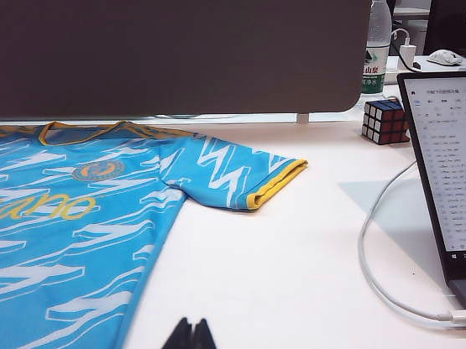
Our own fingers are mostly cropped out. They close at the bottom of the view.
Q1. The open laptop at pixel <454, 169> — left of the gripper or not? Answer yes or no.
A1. No.

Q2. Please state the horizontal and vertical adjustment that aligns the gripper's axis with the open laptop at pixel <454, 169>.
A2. Right: 20.4cm, down: 8.6cm.

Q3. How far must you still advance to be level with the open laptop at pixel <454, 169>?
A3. 24.4cm.

